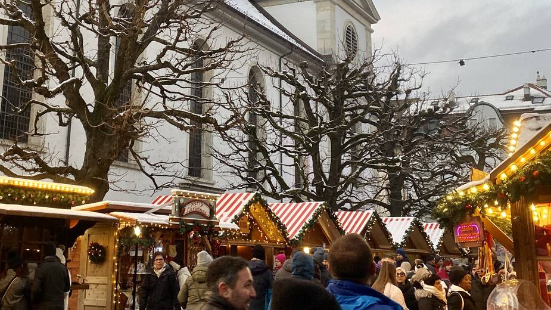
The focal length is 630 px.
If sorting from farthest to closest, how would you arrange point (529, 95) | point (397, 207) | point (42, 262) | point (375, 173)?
point (529, 95)
point (375, 173)
point (397, 207)
point (42, 262)

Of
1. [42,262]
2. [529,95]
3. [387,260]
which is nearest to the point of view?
[387,260]

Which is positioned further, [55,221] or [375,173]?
[375,173]

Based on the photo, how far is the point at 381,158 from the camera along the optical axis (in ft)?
81.6

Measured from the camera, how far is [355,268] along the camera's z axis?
3.33 m

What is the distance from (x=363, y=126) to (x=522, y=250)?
1469 inches

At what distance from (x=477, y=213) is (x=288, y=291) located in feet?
27.7

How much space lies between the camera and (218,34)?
30626 millimetres

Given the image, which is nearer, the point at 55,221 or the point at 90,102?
the point at 55,221

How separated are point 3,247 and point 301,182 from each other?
25.1 meters

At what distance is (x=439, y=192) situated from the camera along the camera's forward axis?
29.5m

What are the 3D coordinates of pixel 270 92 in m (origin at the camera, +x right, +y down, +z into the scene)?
(-0.36, -3.68, 36.80)

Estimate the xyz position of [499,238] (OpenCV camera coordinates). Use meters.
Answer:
(5.11, 1.90, 15.07)

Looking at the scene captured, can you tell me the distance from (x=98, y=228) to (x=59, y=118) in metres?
4.33

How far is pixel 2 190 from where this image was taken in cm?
1098

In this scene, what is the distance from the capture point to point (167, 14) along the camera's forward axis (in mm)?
15390

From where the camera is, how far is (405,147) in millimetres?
27306

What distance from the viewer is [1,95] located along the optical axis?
18.4 metres

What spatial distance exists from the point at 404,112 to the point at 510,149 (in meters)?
22.1

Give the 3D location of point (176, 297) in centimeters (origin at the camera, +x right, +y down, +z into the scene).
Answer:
(-178, 253, 1113)

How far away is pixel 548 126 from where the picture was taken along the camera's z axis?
27.1 ft

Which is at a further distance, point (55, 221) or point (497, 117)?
point (497, 117)

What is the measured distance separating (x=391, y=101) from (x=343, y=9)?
45.1 ft
